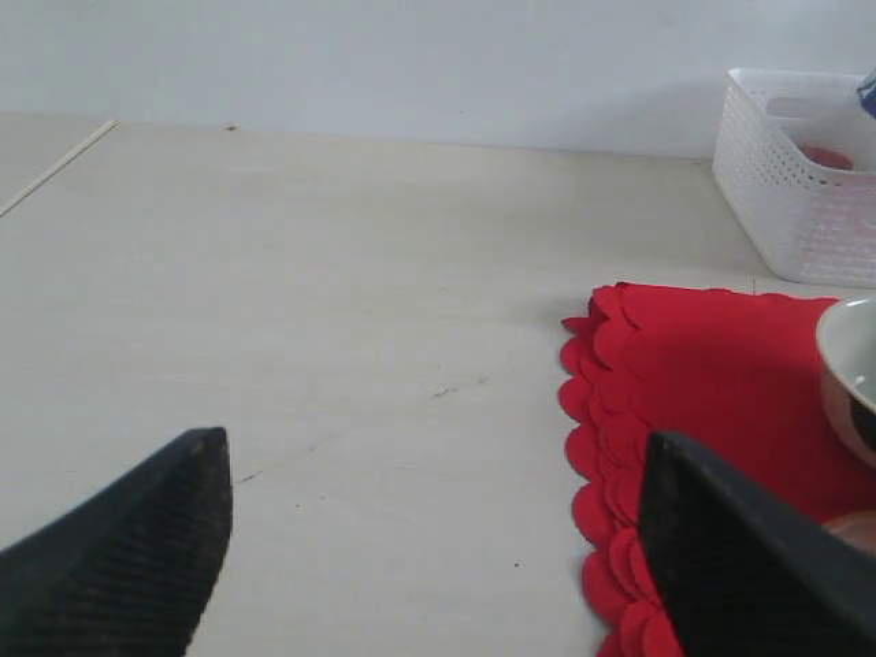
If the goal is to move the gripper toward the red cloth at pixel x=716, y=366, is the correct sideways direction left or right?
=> right
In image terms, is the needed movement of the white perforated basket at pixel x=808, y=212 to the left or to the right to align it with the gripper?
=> left
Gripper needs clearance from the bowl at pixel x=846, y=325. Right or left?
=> left
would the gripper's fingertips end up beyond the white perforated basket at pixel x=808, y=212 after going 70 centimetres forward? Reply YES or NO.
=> YES
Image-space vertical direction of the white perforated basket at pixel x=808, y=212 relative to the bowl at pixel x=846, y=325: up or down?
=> up
